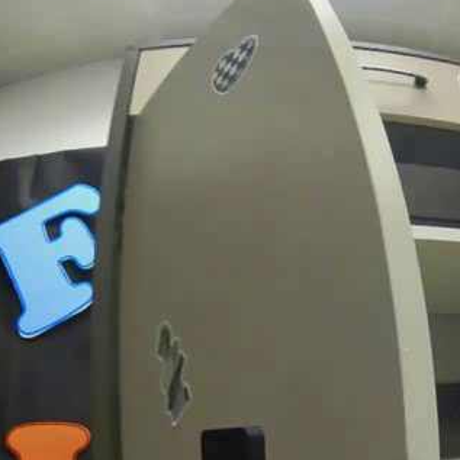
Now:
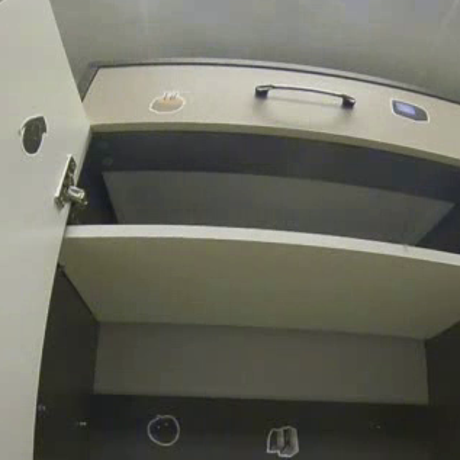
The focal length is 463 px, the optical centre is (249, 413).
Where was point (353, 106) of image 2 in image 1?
[425, 86]
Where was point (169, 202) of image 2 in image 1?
hidden
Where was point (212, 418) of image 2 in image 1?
hidden
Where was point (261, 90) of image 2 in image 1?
hidden
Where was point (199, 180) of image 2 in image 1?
hidden
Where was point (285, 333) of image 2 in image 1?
hidden
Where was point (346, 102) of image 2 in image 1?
[418, 81]
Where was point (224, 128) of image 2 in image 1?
hidden
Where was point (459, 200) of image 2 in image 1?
out of view
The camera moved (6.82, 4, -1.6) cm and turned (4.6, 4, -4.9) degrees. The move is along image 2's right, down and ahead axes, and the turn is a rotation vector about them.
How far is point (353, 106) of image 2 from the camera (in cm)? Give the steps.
Same point in image 1: (425, 86)
Lens distortion: too large to triangulate
Estimated depth ≈ 38.2 cm
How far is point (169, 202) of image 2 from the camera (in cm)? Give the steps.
Same point in image 1: hidden, so can't triangulate
Estimated depth ≈ 50.7 cm
